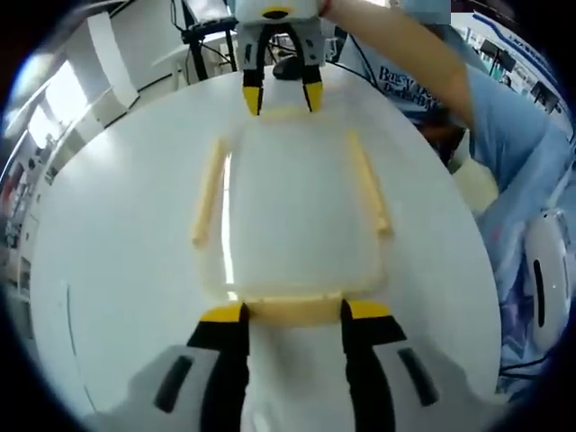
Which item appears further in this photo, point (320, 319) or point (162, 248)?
point (162, 248)

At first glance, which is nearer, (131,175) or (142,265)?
(142,265)

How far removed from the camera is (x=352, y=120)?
0.712ft

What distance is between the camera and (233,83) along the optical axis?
11.63 inches

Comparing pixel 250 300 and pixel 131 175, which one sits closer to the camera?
pixel 250 300

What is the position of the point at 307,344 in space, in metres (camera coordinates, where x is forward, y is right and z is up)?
(0.108, 0.010, -0.089)

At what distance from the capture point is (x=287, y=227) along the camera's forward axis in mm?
150

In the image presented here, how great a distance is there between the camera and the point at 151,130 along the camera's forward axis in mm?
244

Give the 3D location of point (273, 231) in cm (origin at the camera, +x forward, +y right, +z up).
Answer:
(14.9, -1.6, -1.3)

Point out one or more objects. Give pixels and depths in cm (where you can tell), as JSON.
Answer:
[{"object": "table", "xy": [108, 234]}, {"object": "box", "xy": [292, 211], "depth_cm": 15.6}]

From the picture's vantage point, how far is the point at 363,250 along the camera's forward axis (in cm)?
13.9

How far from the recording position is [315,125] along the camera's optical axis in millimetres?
211

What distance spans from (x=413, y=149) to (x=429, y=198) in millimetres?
73

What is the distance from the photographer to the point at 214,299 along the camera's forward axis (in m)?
0.124

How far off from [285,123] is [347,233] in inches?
6.01

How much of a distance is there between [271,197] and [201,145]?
0.126 metres

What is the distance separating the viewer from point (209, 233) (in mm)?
149

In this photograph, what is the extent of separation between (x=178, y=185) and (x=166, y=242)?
0.064 metres
